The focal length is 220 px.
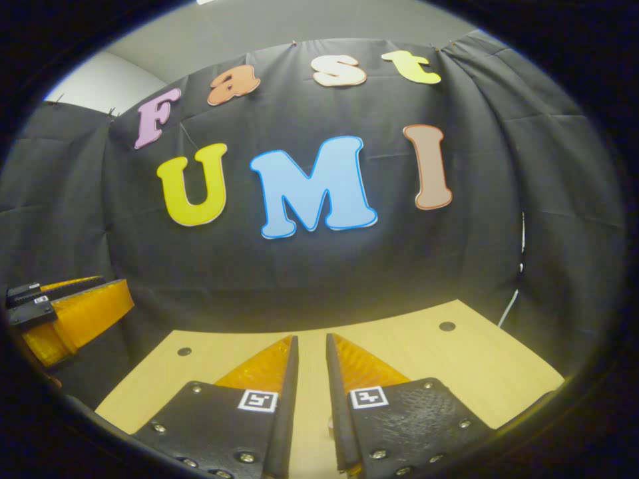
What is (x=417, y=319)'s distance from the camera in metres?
0.625

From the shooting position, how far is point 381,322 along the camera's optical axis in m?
0.651

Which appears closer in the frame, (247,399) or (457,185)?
(247,399)

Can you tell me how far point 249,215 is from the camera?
1.945ft

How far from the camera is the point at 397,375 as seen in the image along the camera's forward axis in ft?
0.262

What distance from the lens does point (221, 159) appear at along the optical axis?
1.875 ft

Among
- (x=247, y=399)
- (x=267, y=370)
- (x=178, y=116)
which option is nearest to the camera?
(x=247, y=399)

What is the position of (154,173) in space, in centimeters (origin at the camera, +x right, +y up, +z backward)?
(-57.5, 26.8, -55.0)

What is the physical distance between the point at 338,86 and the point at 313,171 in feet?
1.218

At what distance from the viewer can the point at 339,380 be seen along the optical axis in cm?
8.1

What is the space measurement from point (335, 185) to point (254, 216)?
0.817ft

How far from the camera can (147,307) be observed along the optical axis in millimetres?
593

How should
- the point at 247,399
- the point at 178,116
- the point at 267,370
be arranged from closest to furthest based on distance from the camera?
the point at 247,399, the point at 267,370, the point at 178,116

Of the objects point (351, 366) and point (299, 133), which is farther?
point (299, 133)

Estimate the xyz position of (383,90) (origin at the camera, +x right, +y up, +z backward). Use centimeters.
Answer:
(22.2, 56.9, -53.1)

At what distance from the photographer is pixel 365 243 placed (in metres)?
0.597

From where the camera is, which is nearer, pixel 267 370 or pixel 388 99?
pixel 267 370

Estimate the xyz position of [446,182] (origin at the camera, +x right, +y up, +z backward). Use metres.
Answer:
(0.415, 0.211, -0.585)

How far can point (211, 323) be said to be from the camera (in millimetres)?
655

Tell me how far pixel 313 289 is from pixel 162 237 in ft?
1.811

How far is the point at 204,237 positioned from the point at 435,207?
729 mm

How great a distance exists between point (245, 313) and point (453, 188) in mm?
838

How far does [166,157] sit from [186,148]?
0.277 feet
